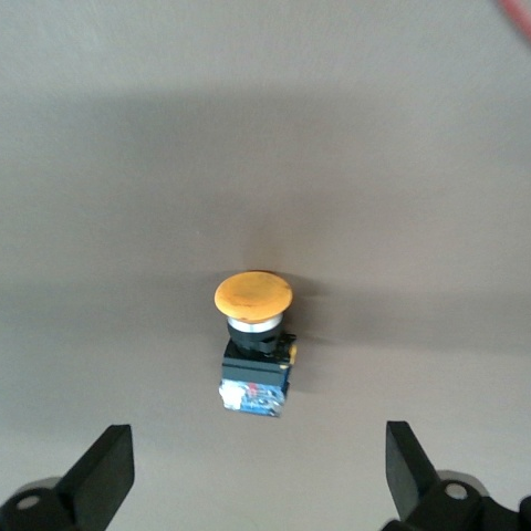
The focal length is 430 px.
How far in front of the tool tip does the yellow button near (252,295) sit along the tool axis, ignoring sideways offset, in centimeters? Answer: Around 5.3 cm forward.
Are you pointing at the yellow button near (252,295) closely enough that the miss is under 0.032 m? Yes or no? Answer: No.
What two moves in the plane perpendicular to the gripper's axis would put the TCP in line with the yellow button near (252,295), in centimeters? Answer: Shift 0.8 cm left and 4.5 cm up.
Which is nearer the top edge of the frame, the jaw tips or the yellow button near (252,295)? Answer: The yellow button near (252,295) is nearer the top of the frame than the jaw tips.
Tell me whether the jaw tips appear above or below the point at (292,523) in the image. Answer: In the image, the jaw tips are above the point at (292,523).
